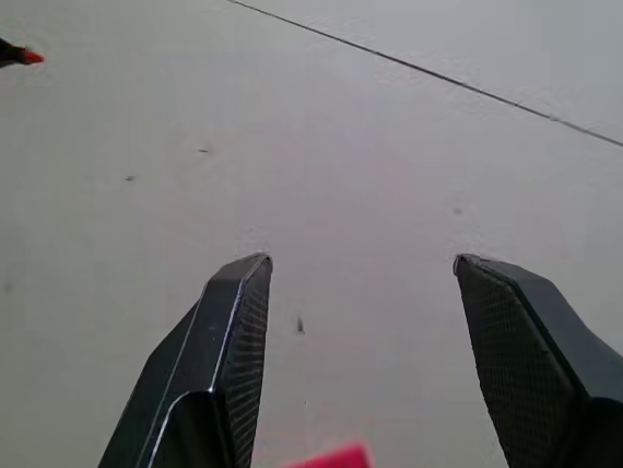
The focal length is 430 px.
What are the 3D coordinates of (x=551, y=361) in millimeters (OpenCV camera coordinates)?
(34, 18, 62)

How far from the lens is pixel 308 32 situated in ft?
0.881

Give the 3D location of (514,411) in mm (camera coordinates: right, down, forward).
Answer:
(34, 30, 72)

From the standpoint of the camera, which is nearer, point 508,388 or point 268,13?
point 508,388

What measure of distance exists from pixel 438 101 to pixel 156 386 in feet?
0.729

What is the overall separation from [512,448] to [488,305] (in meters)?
0.025

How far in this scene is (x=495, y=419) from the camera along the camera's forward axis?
7.8 cm

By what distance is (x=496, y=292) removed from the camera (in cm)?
8.0

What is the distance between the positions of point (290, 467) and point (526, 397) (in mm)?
94

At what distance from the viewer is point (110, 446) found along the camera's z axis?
53 mm

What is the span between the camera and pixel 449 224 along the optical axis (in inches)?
7.64

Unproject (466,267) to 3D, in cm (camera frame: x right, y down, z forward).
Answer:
(3.5, 0.8, 9.7)

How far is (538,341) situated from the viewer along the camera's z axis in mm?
65

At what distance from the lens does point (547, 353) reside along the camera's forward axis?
0.207ft

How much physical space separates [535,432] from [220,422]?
48mm

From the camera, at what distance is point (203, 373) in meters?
0.060

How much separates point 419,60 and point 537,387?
0.753ft

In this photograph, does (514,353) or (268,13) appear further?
(268,13)

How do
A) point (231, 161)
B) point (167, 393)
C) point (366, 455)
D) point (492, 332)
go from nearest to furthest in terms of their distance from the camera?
point (167, 393) < point (492, 332) < point (366, 455) < point (231, 161)

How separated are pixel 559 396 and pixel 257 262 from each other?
2.23 inches

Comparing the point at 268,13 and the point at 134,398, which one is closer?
the point at 134,398

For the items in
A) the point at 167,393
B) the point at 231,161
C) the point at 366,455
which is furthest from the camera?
the point at 231,161

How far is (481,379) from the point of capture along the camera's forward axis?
0.086m
